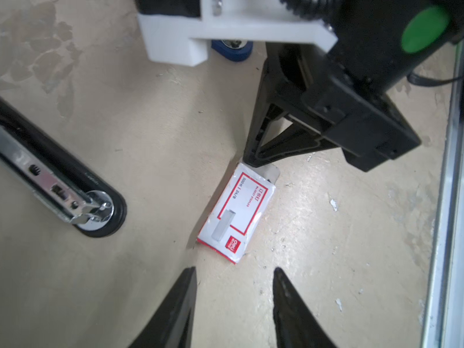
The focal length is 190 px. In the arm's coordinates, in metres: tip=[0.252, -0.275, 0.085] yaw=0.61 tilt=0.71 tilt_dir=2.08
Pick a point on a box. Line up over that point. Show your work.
Box: pixel (230, 224)
Where the gripper would land: (224, 256)
Gap right in the picture ≈ 0.005 m
Gap up in the picture ≈ 0.023 m
Picture right, in the arm's axes = (cos(yaw), sin(yaw)) = (cos(0.61), sin(0.61)) = (0.820, 0.573)
Picture up, in the arm's axes = (-sin(yaw), cos(yaw)) = (-0.573, 0.820)
Move = gap right · picture right + gap up · picture up = 0.005 · (0.820, 0.573) + 0.023 · (-0.573, 0.820) = (-0.009, 0.022) m
Goal = tip + move = (0.252, -0.275) + (-0.009, 0.022) = (0.243, -0.253) m
Length of the move = √((-0.009)² + 0.022²) = 0.024 m
Lined up to begin with (within 0.02 m)? 0.024 ≥ 0.02, so no
